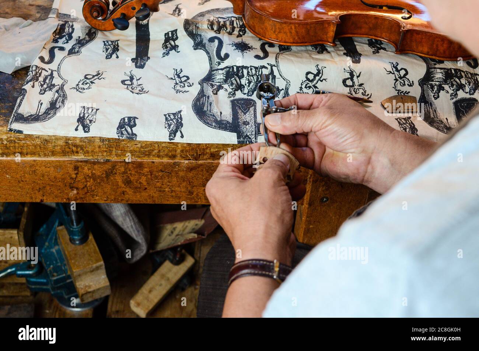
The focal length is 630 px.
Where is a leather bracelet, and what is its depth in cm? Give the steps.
Location: (259, 270)
Edges: (229, 271), (292, 269)
Apparent size = √((292 - 229)² + (271 - 269)²) = 63 px
True size ≈ 6.5 cm
Depth = focal length × true size / apparent size = 630 × 6.5 / 63 = 65.0 cm
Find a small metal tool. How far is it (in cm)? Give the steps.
Location: (268, 104)
Edges: (265, 74), (277, 146)
Apparent size = √((277 - 265)² + (146 - 74)²) = 73 px
True size ≈ 9.6 cm
Depth = focal length × true size / apparent size = 630 × 9.6 / 73 = 82.8 cm
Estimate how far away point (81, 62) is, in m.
0.930
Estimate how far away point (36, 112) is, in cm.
85.8
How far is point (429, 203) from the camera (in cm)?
49.1
